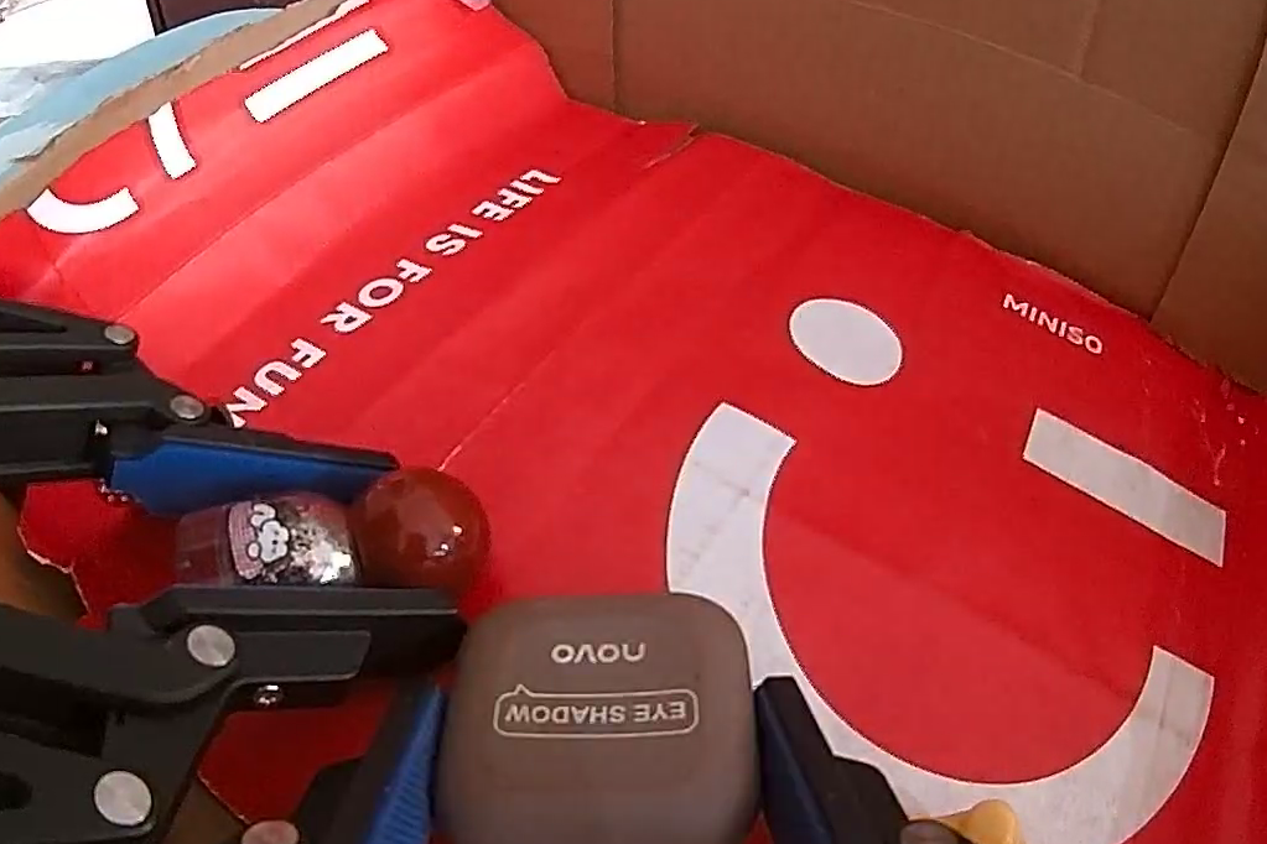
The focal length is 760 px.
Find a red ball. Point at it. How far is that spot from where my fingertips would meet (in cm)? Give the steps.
Where the fingertips would meet: pixel (602, 712), depth ≈ 12.9 cm
Red ball: pixel (417, 524), depth ≈ 12.9 cm
Ahead = object depth − fingertip depth = 12.9 − 12.9 = 0.0 cm
Right of the fingertips ≈ -3.2 cm
Down from the fingertips ≈ -3.3 cm
Distance = √(ahead² + right² + down²) = √(0.0² + (-3.2)² + (-3.3)²) = 4.6 cm
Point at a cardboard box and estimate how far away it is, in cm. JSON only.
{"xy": [1140, 94], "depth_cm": 14.7}
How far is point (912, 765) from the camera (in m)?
0.124
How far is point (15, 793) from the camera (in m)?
0.063
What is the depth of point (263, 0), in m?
0.675
